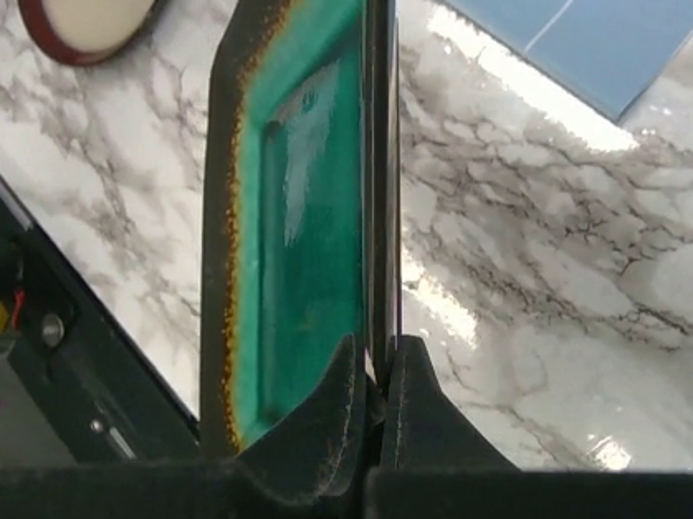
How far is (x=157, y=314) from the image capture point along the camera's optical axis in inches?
22.58

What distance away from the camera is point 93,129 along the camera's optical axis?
2.016 ft

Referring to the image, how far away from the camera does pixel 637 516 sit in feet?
0.101

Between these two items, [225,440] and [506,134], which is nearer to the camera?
[225,440]

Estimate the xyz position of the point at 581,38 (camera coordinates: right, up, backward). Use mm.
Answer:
(142, 134, -382)

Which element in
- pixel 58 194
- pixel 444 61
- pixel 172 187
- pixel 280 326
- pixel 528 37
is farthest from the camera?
pixel 58 194

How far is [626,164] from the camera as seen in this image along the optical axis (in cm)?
37.2

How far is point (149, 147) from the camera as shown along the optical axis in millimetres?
578

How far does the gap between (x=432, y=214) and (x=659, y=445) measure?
20.2 centimetres

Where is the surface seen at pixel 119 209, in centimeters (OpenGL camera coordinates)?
(-19.9, 4.5, -59.7)

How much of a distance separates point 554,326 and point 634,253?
6.6 cm

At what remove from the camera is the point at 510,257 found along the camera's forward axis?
1.343 feet

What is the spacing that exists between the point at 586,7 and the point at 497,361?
0.744 feet

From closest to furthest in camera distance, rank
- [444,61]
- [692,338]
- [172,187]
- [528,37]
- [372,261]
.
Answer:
1. [372,261]
2. [692,338]
3. [528,37]
4. [444,61]
5. [172,187]

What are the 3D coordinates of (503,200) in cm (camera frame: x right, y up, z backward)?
(10.2, 3.8, -41.2)

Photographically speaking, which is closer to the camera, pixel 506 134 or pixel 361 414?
pixel 361 414

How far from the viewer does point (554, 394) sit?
39.5 cm

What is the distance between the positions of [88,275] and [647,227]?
485 millimetres

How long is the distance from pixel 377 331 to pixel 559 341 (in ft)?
0.973

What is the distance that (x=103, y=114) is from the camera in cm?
60.8

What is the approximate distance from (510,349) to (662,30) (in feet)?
0.696

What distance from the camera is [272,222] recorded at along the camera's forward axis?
0.238 m

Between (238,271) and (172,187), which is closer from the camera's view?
(238,271)
